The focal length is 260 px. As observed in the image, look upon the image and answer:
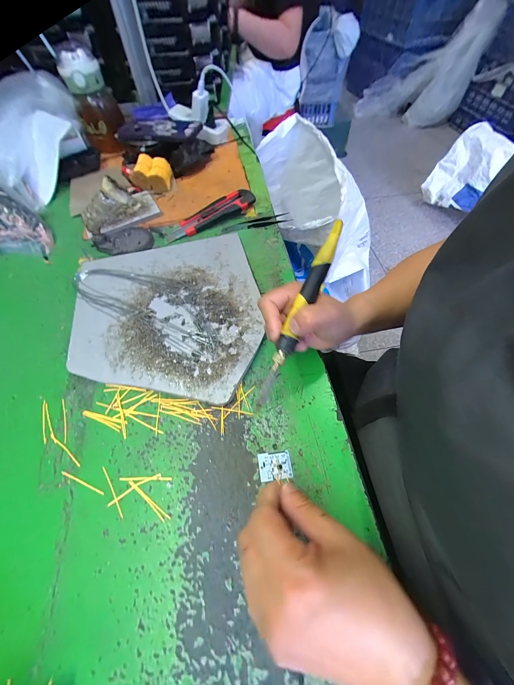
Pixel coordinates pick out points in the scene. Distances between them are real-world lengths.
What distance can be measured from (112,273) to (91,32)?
2.387 feet

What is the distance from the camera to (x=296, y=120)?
785 millimetres

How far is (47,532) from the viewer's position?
0.236 meters

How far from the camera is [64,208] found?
0.500m

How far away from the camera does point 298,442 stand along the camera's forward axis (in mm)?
270

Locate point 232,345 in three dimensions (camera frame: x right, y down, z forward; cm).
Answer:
(-3.1, 0.3, 31.7)

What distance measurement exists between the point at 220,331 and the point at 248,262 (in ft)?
0.439

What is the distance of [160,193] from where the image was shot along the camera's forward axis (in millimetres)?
500

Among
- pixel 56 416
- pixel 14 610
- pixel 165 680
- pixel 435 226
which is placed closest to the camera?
pixel 165 680

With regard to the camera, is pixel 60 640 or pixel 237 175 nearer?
pixel 60 640

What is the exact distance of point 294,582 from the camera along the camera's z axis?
0.447 feet

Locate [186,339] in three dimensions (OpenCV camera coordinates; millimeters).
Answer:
(-91, -4, 324)

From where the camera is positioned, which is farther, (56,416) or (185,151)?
(185,151)

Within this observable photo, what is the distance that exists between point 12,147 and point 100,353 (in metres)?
0.489

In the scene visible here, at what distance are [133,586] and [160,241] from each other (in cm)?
44.6

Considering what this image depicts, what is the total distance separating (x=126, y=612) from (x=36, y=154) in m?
0.730

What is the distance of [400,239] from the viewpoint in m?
1.535

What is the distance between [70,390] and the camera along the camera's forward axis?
1.002 ft

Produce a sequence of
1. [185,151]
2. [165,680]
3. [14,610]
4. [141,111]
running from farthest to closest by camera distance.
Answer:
[141,111]
[185,151]
[14,610]
[165,680]

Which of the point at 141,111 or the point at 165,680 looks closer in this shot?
the point at 165,680

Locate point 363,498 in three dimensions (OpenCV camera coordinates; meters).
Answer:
(0.100, 0.146, 0.244)

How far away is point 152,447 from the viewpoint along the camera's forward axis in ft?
0.887

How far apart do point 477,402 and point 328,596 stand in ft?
0.458
